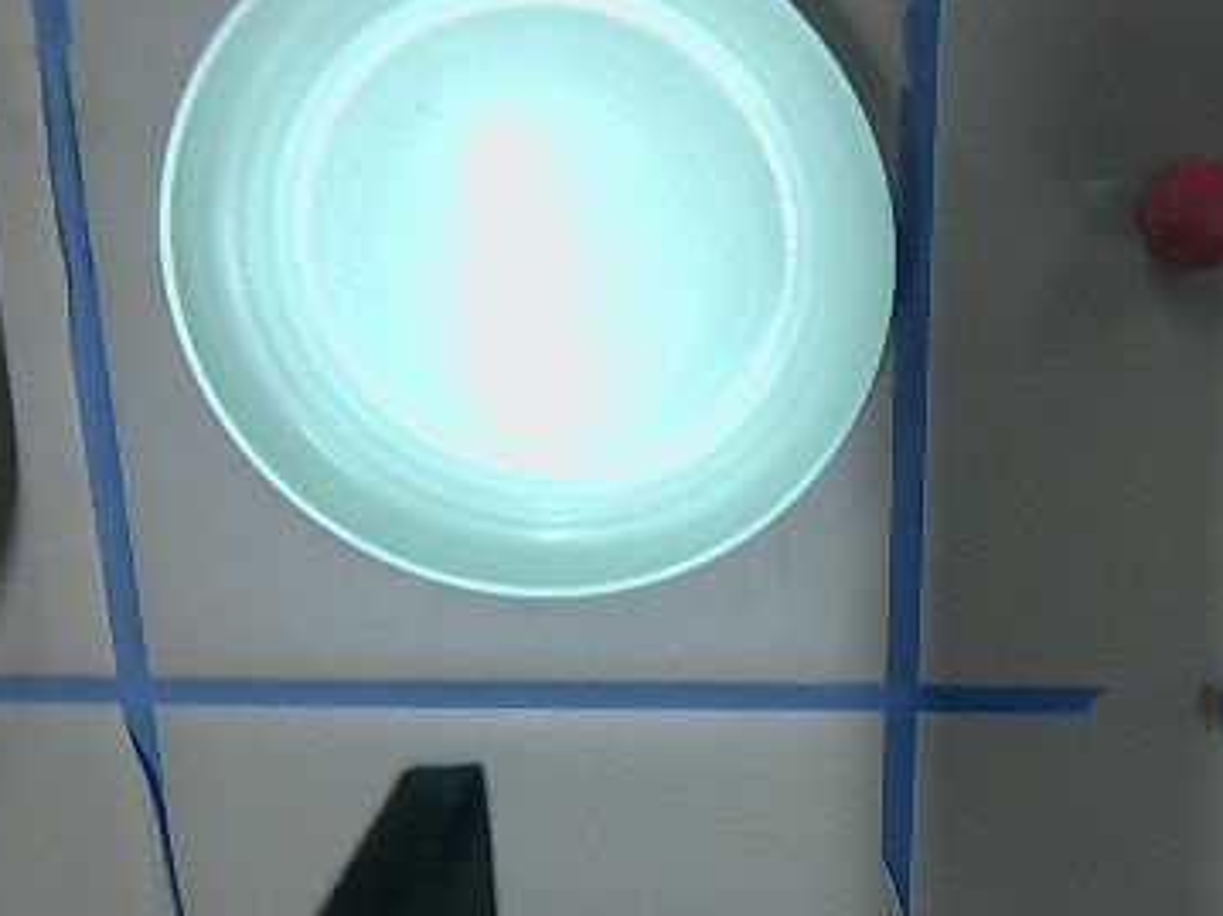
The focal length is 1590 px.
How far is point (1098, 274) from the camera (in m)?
0.452
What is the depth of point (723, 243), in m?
0.442
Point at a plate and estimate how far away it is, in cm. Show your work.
Location: (526, 212)
Endpoints: (161, 238), (890, 238)
Size in the image = 890 - 161 = 729 px
Actual size ≈ 19.5 cm
Depth = focal length * actual size / size in the image = 1590 * 19.5 / 729 = 42.5 cm
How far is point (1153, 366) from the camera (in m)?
0.461
